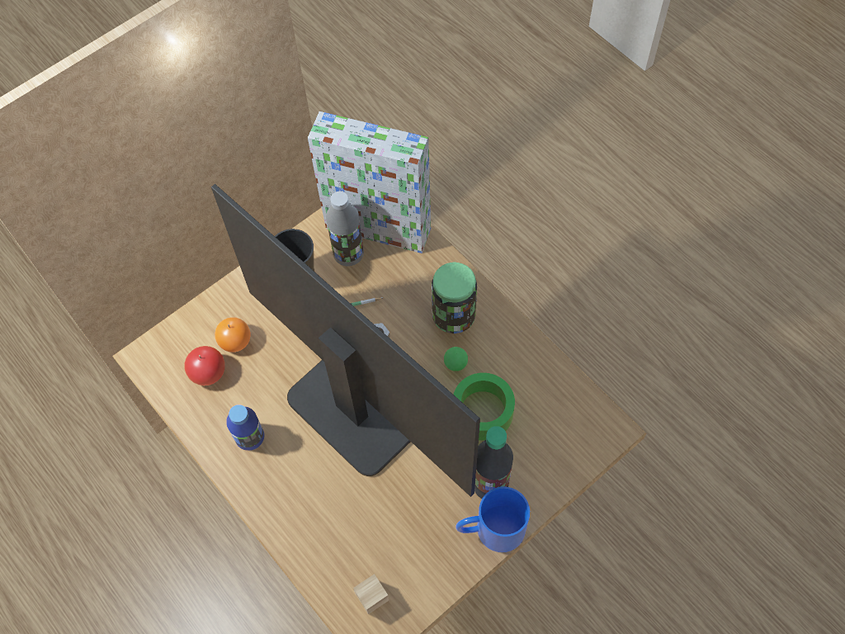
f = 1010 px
- From the block at pixel (371, 593), how far is the point at (383, 592)? Tell me briefly.
- The block at pixel (371, 593) and the point at (383, 592) are 0.02 metres apart.
- From the bottle at pixel (344, 230), how far is the jar at pixel (454, 297)? Tell me briefly.
- The bottle at pixel (344, 230) and the jar at pixel (454, 297) are 0.24 metres apart.
- From the point at (224, 272), how far is the point at (298, 302)? Tell me briefly.
- The point at (224, 272) and the point at (298, 302) are 0.81 metres apart.
